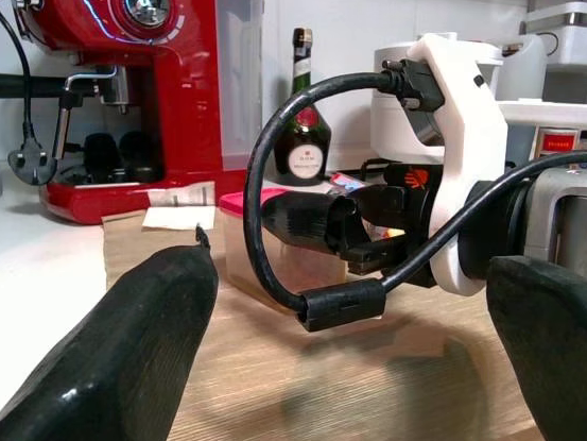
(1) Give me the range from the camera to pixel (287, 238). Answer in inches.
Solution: 9.0 in
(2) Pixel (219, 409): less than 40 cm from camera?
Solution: Yes
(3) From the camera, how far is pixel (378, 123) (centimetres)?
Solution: 65.8 cm
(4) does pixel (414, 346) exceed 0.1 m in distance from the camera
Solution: Yes
